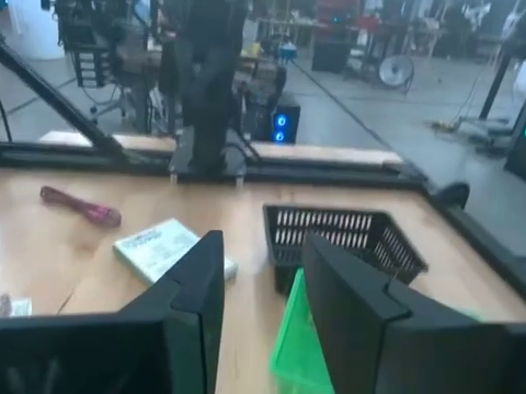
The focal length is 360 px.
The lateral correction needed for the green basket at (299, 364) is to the right.
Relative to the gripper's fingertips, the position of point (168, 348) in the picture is lower.
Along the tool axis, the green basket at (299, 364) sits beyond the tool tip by 126 millimeters.
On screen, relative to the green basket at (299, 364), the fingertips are higher.
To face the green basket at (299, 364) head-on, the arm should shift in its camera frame down.
